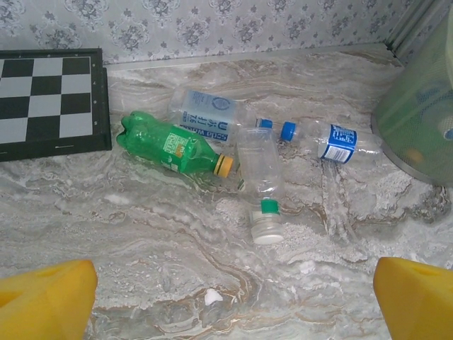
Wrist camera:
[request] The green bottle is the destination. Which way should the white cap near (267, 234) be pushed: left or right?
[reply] left
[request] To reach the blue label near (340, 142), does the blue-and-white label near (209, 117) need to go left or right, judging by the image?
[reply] right
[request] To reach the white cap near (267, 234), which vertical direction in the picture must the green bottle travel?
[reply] down
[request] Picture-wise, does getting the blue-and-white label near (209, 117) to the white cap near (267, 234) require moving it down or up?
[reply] down
